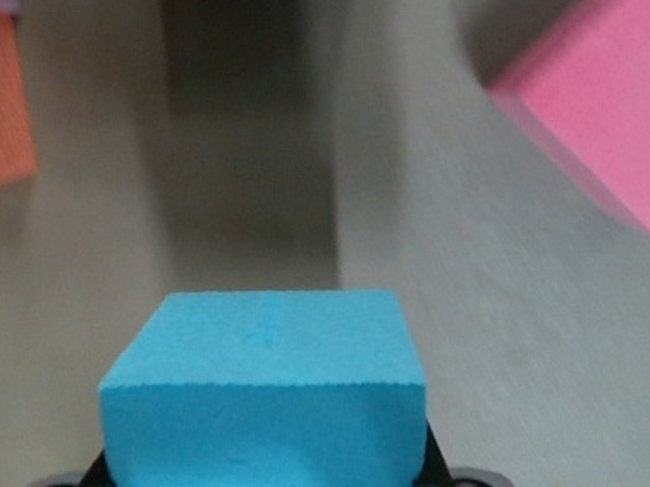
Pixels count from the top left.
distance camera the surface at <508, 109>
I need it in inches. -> 8.3
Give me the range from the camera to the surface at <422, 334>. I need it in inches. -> 10.1
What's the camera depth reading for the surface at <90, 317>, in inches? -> 10.4
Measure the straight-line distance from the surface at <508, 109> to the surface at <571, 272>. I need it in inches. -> 2.8
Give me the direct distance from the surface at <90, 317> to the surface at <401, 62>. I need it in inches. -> 6.1
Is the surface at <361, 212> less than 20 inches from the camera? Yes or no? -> yes
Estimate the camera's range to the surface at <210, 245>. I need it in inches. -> 10.0
